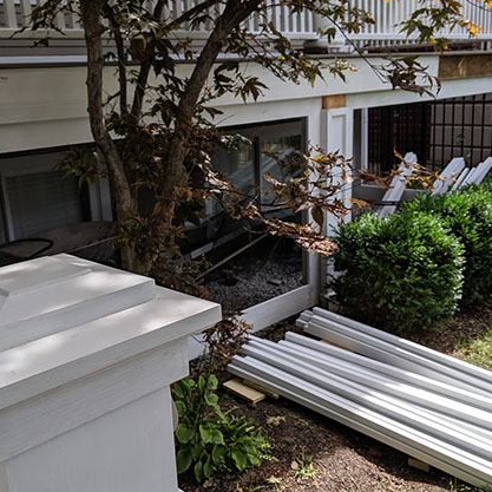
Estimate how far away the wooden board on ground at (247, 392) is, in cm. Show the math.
Opposite edges: (226, 381), (261, 401)
True span: about 24.7 cm
Apparent span = sqrt((261 - 226)^2 + (401 - 381)^2) = 40 px
Focal length: about 660 px
Depth = focal length * true span / apparent span = 660 * 24.7 / 40 = 407.6 cm
